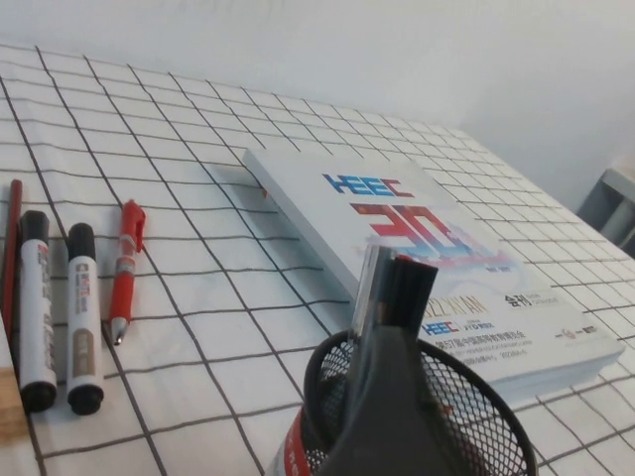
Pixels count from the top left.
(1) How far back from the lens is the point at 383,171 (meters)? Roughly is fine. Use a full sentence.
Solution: The depth of the point at 383,171 is 0.61m.
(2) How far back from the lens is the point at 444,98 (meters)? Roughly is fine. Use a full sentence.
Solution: The depth of the point at 444,98 is 0.95m.
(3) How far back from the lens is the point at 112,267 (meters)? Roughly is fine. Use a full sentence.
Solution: The depth of the point at 112,267 is 0.38m.
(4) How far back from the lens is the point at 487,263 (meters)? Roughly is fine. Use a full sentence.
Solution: The depth of the point at 487,263 is 0.52m.
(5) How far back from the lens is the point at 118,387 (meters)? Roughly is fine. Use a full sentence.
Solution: The depth of the point at 118,387 is 0.30m.
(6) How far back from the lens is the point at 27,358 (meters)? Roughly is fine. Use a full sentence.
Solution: The depth of the point at 27,358 is 0.28m.
